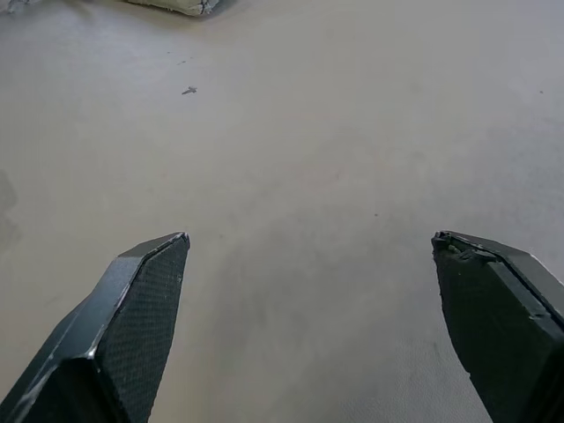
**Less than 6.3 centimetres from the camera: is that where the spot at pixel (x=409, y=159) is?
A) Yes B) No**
B

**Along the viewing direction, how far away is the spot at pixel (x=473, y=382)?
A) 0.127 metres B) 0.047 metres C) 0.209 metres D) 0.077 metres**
D

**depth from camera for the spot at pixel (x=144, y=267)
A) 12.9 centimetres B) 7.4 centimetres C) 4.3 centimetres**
B

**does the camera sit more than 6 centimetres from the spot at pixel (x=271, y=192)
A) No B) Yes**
B

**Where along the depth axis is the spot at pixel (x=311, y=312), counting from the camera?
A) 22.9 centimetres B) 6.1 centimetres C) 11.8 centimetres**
C

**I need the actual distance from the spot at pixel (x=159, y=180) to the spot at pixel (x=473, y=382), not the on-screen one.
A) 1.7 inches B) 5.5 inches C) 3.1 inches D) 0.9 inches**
B

